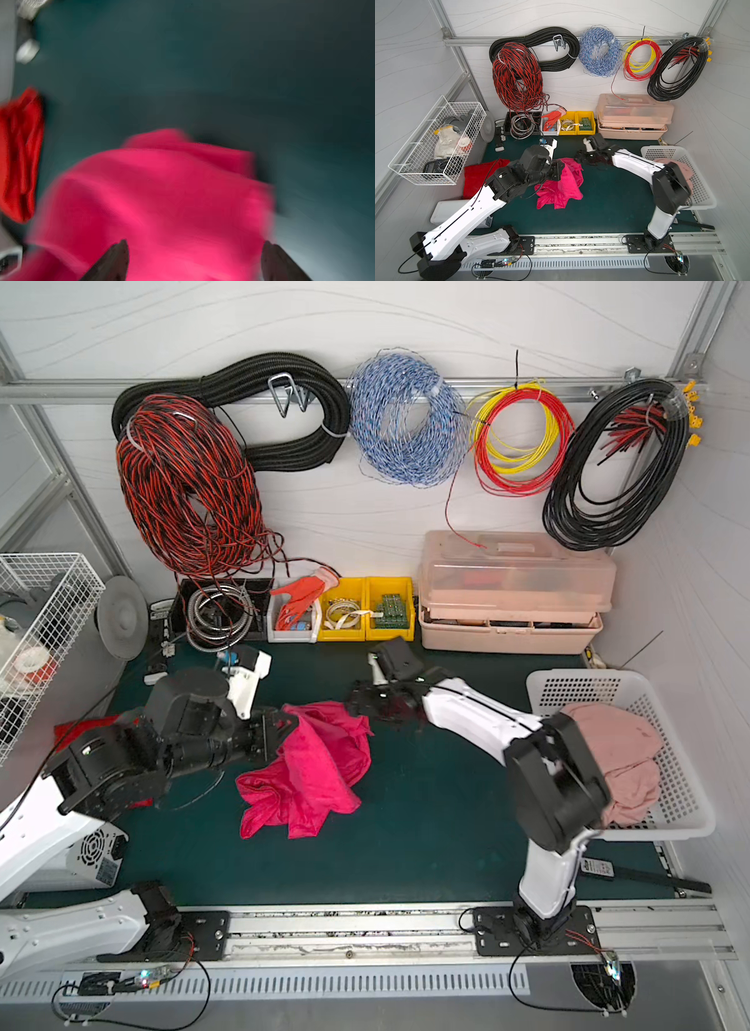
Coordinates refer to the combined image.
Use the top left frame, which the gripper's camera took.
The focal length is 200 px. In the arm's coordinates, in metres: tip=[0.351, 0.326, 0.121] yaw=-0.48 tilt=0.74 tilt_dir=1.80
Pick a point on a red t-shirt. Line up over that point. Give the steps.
Red t-shirt: pixel (11, 155)
Where the gripper would land: (244, 211)
Gap right in the image ~ -0.428 m
Gap up in the image ~ 0.052 m
Image right, in the arm's axes = (cos(yaw), sin(yaw)) = (cos(-0.48), sin(-0.48)) = (0.887, -0.462)
Image up, in the arm's axes = (-sin(yaw), cos(yaw)) = (0.462, 0.887)
Move = gap right * image right + gap up * image up = -0.428 * (0.887, -0.462) + 0.052 * (0.462, 0.887) = (-0.356, 0.244) m
Goal = tip + move = (0.351, 0.326) + (-0.356, 0.244) = (-0.005, 0.570) m
Length of the move = sqrt((-0.356)**2 + 0.244**2) = 0.432 m
Lined up before moving (within 0.02 m)? 0.432 >= 0.02, so no
